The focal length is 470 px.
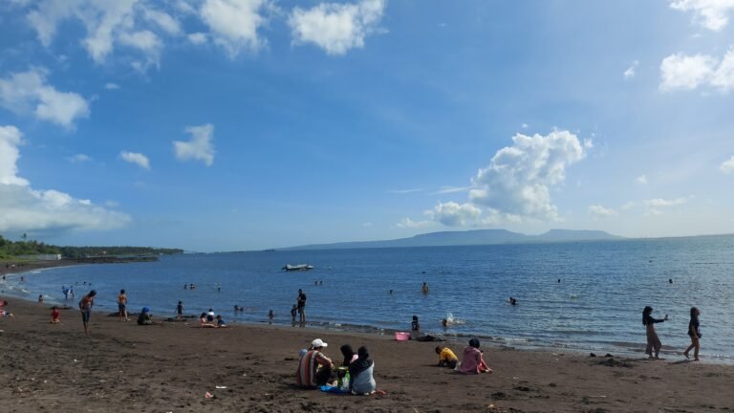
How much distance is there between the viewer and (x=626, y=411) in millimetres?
9883

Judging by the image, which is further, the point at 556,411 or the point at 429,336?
the point at 429,336

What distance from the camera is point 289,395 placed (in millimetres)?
10453

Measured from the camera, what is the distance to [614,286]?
49875 mm

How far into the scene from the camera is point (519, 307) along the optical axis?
119 feet

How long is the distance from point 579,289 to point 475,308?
1686 cm

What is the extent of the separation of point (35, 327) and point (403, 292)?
34945 millimetres

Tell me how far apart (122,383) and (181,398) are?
2.13 m

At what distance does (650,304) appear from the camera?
3553 cm

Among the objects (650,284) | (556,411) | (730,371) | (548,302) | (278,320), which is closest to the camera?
(556,411)

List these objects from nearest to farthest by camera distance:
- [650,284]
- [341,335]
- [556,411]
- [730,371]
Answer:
1. [556,411]
2. [730,371]
3. [341,335]
4. [650,284]

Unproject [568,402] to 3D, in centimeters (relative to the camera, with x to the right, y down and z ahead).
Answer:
(453, 442, 1055)

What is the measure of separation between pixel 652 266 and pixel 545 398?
8063 cm

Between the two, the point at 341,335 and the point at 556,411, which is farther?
the point at 341,335

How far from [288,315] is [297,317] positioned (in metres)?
1.92

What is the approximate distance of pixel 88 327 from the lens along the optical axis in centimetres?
2434

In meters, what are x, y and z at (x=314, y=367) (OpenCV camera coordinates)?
(-1.25, 3.87, 11.28)

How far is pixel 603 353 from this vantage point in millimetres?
19328

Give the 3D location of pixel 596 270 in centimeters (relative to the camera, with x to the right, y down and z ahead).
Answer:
(3678, 1017, 7506)

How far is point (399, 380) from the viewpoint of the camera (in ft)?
42.0

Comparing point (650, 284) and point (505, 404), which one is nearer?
point (505, 404)

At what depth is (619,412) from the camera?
980 centimetres

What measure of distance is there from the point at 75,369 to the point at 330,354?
821 centimetres
